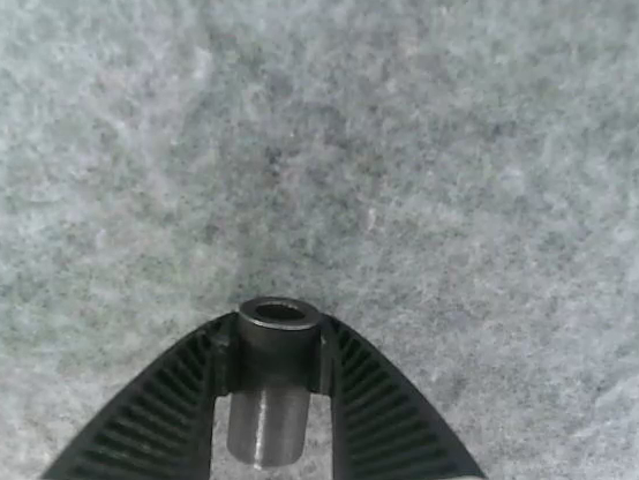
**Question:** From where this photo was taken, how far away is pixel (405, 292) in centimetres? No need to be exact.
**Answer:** ~13 centimeters

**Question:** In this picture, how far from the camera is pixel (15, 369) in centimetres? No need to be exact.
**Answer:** ~13 centimeters

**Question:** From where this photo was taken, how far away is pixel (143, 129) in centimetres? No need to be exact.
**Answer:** ~11 centimeters

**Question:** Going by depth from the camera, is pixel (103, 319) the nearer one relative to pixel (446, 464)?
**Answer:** no

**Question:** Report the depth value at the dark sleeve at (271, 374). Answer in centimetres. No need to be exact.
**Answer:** ~11 centimeters

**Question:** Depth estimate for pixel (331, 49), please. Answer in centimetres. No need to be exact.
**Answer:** ~11 centimeters

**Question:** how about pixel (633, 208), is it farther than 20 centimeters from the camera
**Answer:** no

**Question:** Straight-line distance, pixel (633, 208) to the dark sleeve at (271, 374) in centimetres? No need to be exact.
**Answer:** ~9 centimeters

